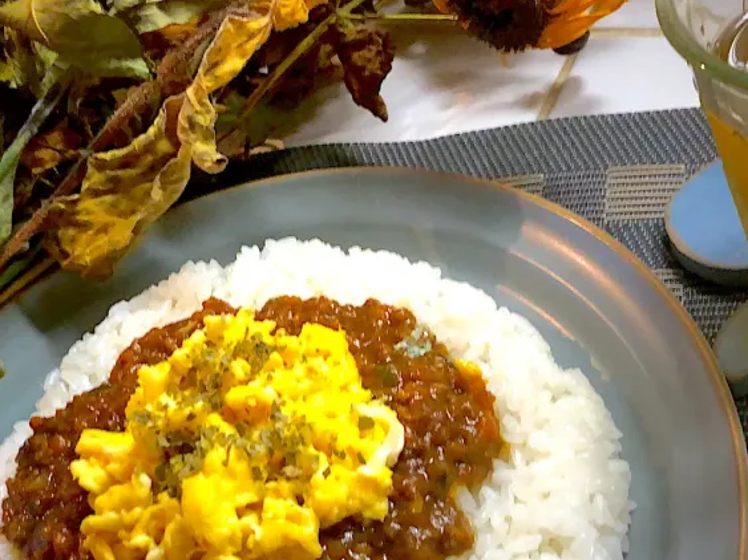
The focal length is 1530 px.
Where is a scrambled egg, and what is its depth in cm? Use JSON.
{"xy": [233, 473], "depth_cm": 36.8}
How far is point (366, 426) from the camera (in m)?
0.384
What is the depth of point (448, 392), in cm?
40.3
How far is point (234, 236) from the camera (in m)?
0.463
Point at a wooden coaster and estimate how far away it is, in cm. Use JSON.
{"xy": [711, 231], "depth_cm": 41.5}
